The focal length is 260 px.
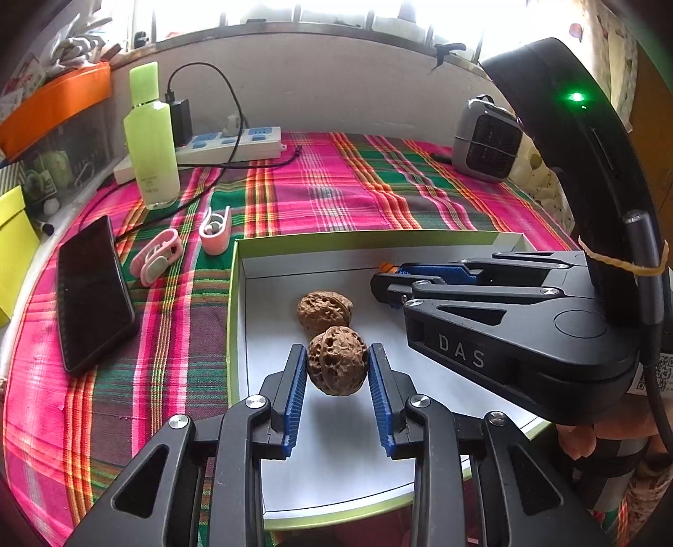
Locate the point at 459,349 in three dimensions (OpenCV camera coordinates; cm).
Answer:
(3.8, 1.9, 7.2)

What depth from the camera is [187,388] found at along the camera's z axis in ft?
0.386

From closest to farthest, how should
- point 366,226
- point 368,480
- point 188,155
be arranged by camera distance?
point 368,480 < point 366,226 < point 188,155

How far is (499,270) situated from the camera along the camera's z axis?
121mm

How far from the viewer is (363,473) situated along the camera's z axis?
0.101 m

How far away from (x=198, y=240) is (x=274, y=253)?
8.5 cm

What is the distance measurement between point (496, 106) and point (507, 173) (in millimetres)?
117

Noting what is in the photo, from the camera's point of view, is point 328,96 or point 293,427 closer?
point 293,427

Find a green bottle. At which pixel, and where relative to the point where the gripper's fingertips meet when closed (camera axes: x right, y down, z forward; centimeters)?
(152,138), offset (-17.1, -17.2, 3.6)

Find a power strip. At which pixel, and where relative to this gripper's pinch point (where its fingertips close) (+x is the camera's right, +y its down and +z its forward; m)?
(227, 144), offset (-0.140, -0.216, 0.146)

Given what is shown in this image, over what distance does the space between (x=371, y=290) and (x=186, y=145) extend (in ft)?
1.063

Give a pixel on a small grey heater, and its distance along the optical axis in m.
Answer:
[485,140], 0.303 m

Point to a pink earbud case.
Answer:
[215,229]

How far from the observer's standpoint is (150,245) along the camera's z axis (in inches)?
6.31

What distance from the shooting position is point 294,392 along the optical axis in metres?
0.086

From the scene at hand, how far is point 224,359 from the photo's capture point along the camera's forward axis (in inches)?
5.22

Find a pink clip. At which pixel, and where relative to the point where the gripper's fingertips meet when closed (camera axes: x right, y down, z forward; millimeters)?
[156, 257], offset (-131, -56, 25)

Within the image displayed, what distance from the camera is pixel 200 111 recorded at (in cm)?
36.1

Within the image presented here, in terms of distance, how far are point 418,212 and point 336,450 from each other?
0.745 feet

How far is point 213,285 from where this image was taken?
6.40 inches

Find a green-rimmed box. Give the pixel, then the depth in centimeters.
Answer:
(235, 269), 13.5 centimeters

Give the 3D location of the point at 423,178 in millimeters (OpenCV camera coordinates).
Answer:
(118, -145, 314)

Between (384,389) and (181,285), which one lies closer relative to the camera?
(384,389)
